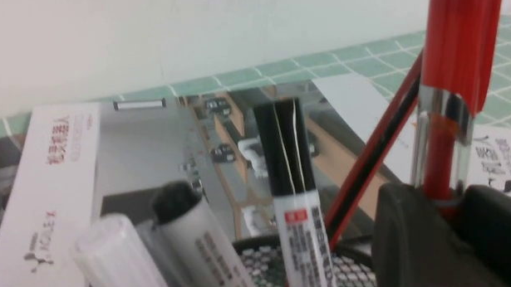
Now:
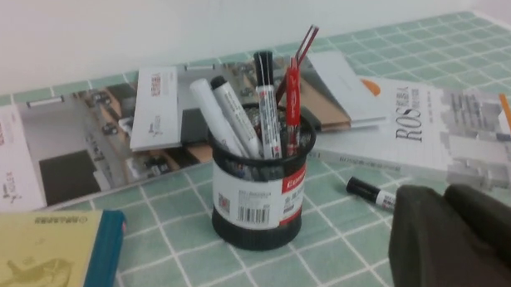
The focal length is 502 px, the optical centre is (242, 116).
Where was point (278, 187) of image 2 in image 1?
out of view
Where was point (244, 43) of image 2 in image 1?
[212, 63]
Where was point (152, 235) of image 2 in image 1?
out of view
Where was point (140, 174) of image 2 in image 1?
out of view
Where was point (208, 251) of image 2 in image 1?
out of view
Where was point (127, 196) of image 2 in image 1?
out of view
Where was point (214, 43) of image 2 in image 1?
[164, 63]
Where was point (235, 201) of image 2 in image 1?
out of view
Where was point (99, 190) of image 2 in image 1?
out of view
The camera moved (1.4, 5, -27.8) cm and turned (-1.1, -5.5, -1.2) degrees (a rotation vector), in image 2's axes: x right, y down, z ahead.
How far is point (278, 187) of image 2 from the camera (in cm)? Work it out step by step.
In image 1: out of view, so can't triangulate
Depth ≈ 40.9 cm
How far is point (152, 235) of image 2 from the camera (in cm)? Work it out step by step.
In image 1: out of view, so can't triangulate
Depth ≈ 46.5 cm
